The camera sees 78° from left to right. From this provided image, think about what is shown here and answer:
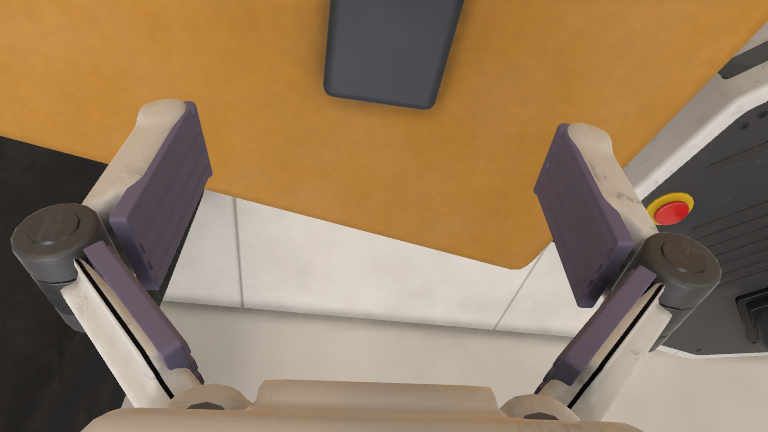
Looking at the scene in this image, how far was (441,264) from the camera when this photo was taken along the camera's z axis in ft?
3.19

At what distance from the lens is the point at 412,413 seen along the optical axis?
59 mm

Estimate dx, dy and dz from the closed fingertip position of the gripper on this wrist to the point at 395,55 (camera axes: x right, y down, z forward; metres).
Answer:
(0.006, -0.044, 0.054)

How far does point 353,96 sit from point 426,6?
0.05 meters

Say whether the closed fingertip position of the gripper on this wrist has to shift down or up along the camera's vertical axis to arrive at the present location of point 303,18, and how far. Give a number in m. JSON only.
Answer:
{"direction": "up", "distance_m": 0.059}

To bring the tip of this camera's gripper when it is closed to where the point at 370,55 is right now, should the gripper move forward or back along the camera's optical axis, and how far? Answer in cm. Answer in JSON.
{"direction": "forward", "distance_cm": 5.4}

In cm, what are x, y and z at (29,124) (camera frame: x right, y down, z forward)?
(-16.8, -4.3, 22.4)

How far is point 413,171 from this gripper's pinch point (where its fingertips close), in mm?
112

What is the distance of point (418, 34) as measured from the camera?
7.21 inches

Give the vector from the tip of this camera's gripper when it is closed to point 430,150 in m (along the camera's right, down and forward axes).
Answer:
(0.025, -0.013, 0.101)

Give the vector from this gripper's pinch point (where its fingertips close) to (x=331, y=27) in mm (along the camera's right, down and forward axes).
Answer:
(-18, -53, 48)

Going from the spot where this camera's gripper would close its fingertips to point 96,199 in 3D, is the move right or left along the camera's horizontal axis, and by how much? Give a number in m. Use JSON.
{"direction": "left", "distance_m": 0.057}

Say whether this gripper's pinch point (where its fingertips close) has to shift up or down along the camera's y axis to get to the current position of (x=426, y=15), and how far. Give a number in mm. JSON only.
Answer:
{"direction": "up", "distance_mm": 56}

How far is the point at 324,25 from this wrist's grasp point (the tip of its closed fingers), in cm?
8.3

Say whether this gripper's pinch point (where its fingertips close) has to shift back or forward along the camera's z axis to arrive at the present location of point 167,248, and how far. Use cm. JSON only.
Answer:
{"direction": "back", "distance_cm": 2.3}

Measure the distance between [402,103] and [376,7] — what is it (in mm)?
43

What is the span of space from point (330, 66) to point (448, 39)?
0.159 feet

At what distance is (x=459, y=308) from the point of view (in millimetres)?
1088

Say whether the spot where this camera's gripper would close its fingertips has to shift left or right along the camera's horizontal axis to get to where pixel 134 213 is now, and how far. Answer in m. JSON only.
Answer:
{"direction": "left", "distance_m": 0.049}

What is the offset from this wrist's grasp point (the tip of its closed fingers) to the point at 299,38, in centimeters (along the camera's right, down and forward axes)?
(-3.3, -5.3, 5.9)
